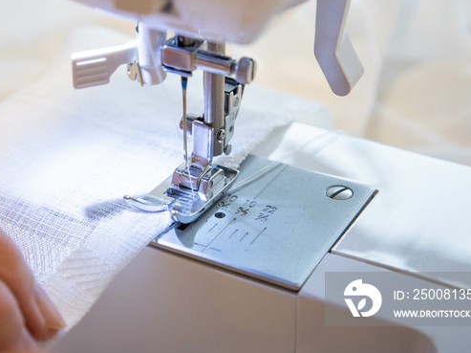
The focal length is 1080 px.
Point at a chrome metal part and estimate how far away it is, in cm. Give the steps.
Position in the image: (271, 225)
Edges: (153, 244), (373, 196)
Apparent size = √((373 - 153)² + (244 - 196)²) = 225 px
Physical size ≈ 6.7 cm
Depth = focal length · physical size / apparent size = 1080 · 6.7 / 225 = 32.2 cm
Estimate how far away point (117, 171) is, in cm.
35.3
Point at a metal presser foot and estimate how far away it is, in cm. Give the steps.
Position in the image: (201, 128)
Edges: (183, 222), (216, 44)
Apparent size = √((216 - 183)² + (222 - 44)²) = 181 px
Physical size ≈ 5.5 cm
Depth = focal length · physical size / apparent size = 1080 · 5.5 / 181 = 32.8 cm
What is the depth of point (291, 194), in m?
0.337
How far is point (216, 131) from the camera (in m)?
0.325
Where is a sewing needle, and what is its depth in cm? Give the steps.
Position in the image: (185, 120)
Edges: (184, 77), (186, 169)
Apparent size = √((186 - 184)² + (169 - 77)²) = 92 px
Physical size ≈ 2.7 cm
Depth = focal length · physical size / apparent size = 1080 · 2.7 / 92 = 31.7 cm
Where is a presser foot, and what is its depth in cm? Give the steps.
Position in the image: (186, 196)
Edges: (130, 206), (238, 174)
Apparent size = √((238 - 130)² + (206 - 174)²) = 113 px
Physical size ≈ 3.5 cm
Depth = focal length · physical size / apparent size = 1080 · 3.5 / 113 = 33.5 cm
